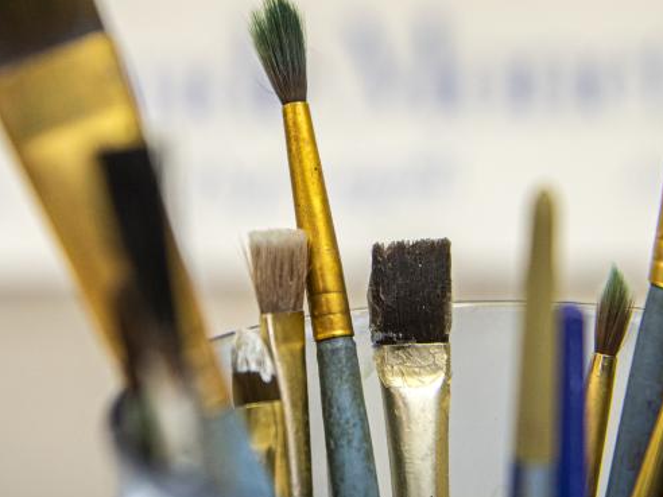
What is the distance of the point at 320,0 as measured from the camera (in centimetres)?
55

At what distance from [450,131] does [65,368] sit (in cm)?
23

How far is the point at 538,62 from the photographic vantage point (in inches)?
21.8

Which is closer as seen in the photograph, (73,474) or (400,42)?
(400,42)

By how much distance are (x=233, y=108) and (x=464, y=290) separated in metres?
0.14

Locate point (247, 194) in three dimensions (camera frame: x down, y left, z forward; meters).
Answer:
(-0.03, 0.04, 0.57)

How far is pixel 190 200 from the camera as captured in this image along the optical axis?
0.57 meters

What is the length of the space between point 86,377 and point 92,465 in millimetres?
52

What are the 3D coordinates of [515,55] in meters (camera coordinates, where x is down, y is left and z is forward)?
(-0.09, -0.08, 0.55)

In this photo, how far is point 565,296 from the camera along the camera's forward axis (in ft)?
1.79

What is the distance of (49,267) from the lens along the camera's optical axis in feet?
1.96

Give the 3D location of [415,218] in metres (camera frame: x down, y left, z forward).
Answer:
(-0.01, -0.04, 0.57)

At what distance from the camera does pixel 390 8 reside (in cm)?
55

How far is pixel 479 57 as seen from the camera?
21.8 inches

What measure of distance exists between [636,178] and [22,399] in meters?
0.33

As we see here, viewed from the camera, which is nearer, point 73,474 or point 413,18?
point 413,18

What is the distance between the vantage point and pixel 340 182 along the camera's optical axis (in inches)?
22.3

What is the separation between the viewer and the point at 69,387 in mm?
635

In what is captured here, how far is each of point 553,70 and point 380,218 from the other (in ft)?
0.35
